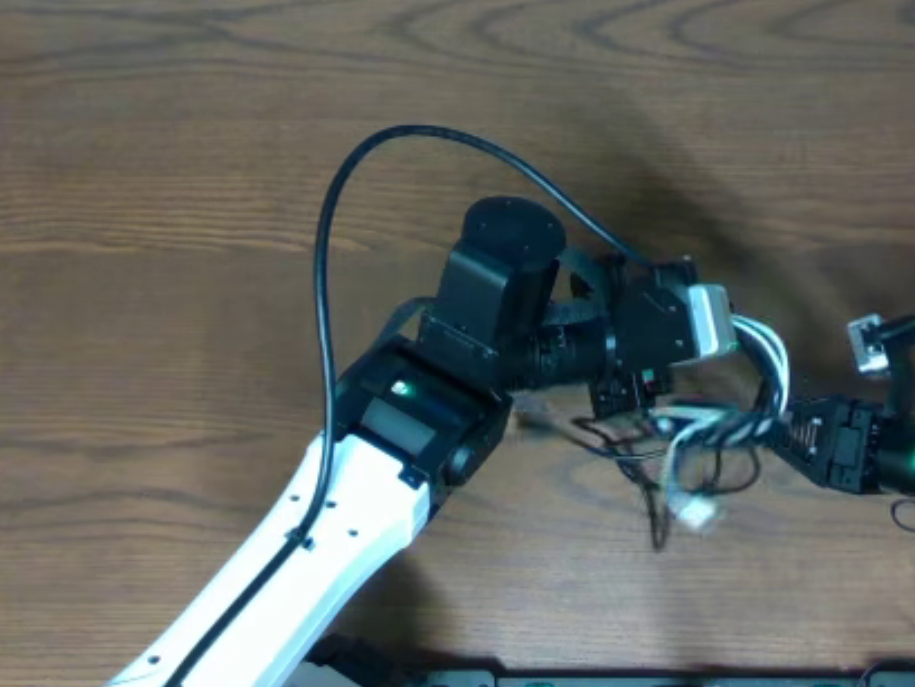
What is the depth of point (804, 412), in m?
0.749
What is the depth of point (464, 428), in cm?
53.0
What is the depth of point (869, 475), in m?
0.714
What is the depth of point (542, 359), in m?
0.600
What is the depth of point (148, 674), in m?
0.434
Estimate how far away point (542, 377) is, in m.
0.606
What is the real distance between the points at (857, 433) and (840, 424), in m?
0.059
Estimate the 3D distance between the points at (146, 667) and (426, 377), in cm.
19.3
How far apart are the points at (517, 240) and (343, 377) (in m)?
0.121
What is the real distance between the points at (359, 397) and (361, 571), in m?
0.088
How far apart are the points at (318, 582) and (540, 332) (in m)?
0.202
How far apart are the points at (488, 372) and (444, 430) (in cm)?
4.5
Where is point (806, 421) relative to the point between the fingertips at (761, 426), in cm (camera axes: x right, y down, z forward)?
3.5, -0.3, 0.0
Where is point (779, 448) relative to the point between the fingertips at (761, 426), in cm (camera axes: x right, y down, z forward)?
0.7, 1.3, -3.6
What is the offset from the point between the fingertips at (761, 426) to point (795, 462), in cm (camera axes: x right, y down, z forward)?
1.7, 2.1, -4.9
